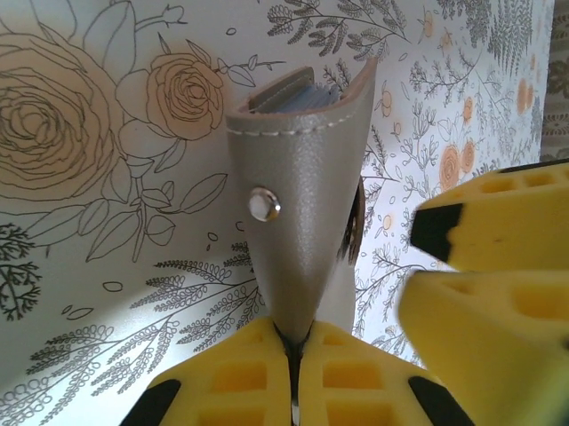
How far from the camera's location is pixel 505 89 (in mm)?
345

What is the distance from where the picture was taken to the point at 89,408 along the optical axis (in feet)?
0.318

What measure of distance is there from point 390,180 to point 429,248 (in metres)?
0.086

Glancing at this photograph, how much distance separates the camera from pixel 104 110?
0.091m

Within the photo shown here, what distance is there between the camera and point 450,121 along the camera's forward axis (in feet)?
0.833

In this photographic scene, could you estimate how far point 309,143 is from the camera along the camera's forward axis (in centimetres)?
6.0

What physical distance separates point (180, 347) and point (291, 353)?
0.056m

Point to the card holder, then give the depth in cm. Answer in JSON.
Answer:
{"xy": [302, 195], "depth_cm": 6.5}

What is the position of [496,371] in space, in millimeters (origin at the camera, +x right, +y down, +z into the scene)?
(39, 30, 64)

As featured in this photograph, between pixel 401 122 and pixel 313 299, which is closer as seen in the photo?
pixel 313 299

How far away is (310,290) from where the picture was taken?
74 millimetres

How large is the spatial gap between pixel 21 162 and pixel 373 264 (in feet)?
0.554

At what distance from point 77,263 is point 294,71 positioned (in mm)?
96

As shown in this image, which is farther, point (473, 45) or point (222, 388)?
point (473, 45)

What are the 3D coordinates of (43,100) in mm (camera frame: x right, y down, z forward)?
(-58, -27, 81)

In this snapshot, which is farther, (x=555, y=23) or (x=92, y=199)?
(x=555, y=23)

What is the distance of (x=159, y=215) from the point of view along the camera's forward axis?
0.105 metres

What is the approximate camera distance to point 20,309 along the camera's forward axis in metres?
0.083
